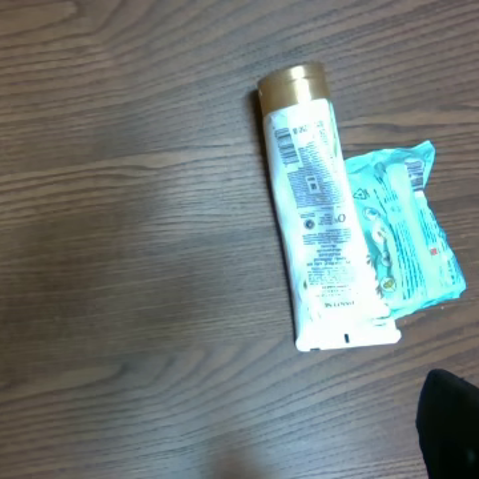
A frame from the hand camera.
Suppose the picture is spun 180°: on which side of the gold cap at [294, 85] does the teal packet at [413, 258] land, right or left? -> Left.
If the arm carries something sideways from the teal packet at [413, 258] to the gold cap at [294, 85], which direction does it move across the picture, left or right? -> Left.
